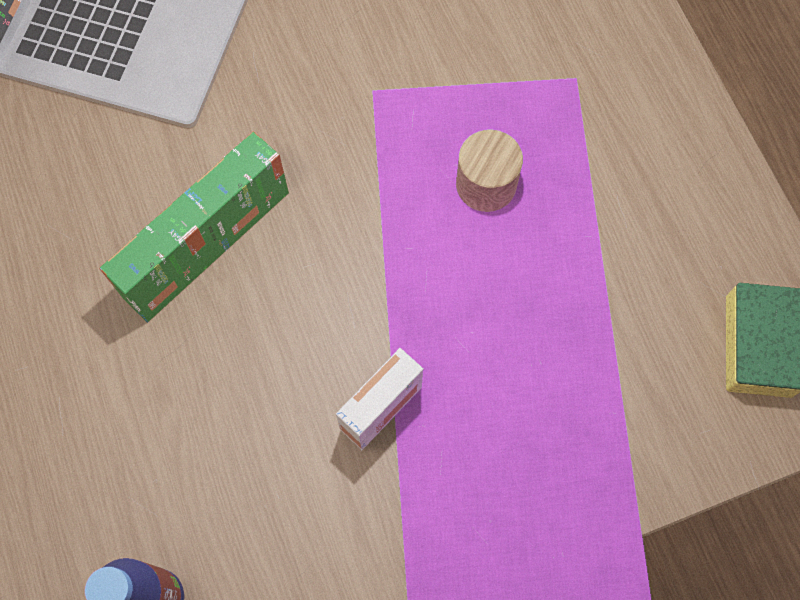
What's the camera depth reading for the box seen at column 380, row 399? Roughly is fine.
84 cm
distance camera the cylinder seen at column 488, row 170
Roughly is fine.
92 cm
What's the camera's distance to point column 55, row 30? Roughly is fine.
102 cm
How far is point column 174, row 215 from me, looking through this camera? Roughly is fine.
88 cm
Where along the depth axis is point column 253, row 143, counting from the camera? Roughly is fine.
91 cm
How far is the cylinder seen at column 488, row 170 away from the box seen at column 380, row 399? Roughly is fine.
24 cm
How far away from the viewer does point column 288, row 270 sit? Roughly is fine.
95 cm
